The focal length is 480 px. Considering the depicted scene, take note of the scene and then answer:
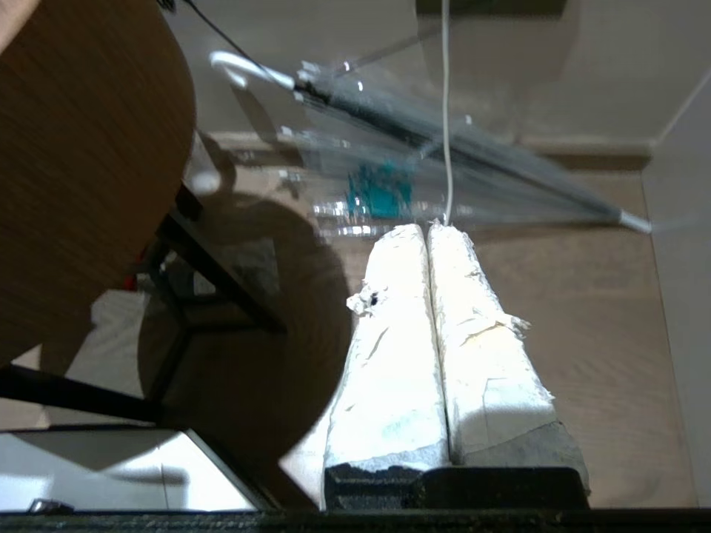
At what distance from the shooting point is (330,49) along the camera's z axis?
0.643 meters

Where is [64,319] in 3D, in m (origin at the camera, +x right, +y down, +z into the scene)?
(-0.194, 0.036, 0.327)

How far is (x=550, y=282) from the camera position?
76.3 cm

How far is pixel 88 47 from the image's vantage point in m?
0.262

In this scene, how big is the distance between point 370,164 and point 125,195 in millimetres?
429

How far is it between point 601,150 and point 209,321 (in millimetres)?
720

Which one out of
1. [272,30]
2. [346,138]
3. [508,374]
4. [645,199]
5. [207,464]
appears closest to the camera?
[508,374]

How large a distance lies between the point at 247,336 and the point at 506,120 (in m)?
0.543

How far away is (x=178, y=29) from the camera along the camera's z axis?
0.631 metres

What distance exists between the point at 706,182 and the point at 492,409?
72.6 cm

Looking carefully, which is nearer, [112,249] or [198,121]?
[112,249]

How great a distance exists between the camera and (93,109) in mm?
274

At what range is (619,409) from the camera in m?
0.692

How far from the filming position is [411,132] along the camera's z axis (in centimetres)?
67.6

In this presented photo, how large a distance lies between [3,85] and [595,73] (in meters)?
0.670

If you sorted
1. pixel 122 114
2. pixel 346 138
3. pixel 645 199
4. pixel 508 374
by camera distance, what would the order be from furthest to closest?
pixel 645 199 → pixel 346 138 → pixel 122 114 → pixel 508 374

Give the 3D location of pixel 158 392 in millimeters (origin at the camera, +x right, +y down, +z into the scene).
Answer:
(-299, 192, 736)

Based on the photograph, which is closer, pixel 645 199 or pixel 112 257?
pixel 112 257

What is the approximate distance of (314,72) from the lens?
662mm

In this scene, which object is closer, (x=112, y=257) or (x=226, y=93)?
(x=112, y=257)

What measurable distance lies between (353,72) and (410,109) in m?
0.094

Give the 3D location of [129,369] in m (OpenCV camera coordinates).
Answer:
(-0.365, 0.166, 0.787)

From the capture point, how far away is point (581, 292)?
0.753 meters
